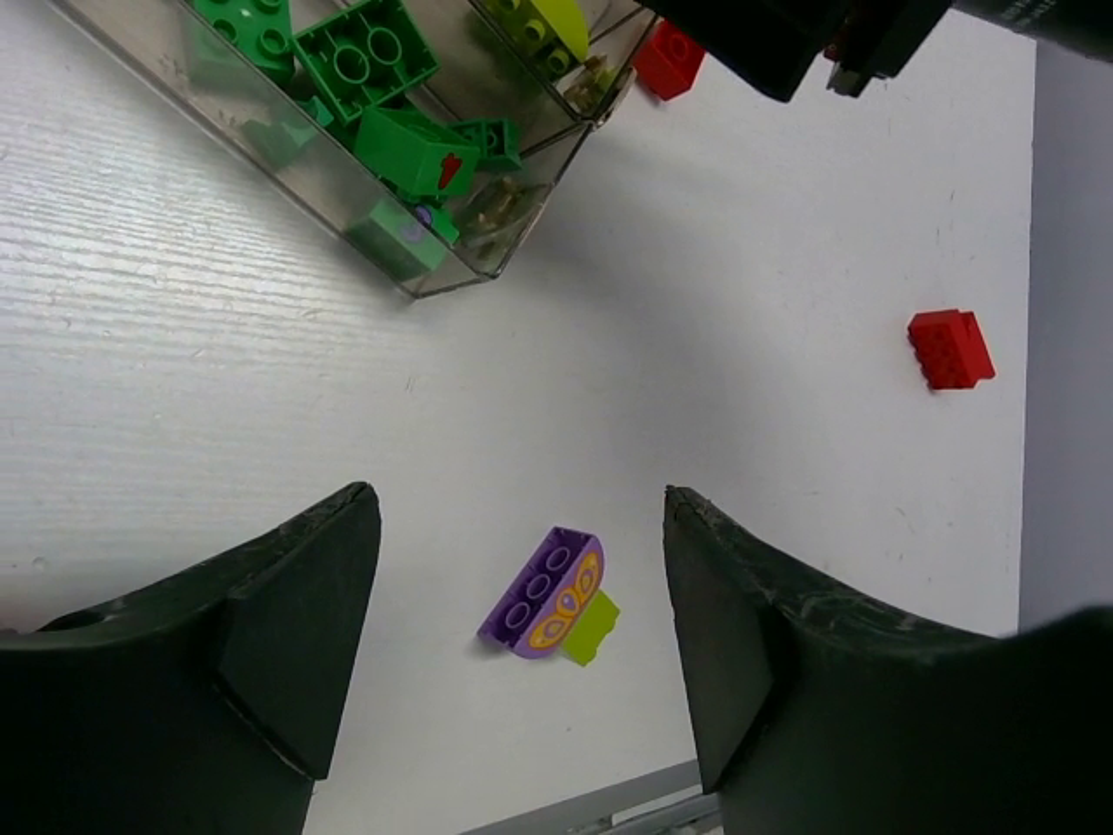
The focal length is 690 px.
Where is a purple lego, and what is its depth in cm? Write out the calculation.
Position in the image: (546, 599)
Edge pixels: (509, 649), (592, 537)
Span in the image = √((592 − 509)² + (649 − 537)²) = 139 px
Physical span ≈ 6.1 cm
Depth = focal length × physical span ÷ span in the image = 690 × 6.1 ÷ 139 = 30.3 cm
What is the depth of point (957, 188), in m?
0.578
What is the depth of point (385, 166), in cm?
24.6
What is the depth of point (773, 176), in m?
0.434
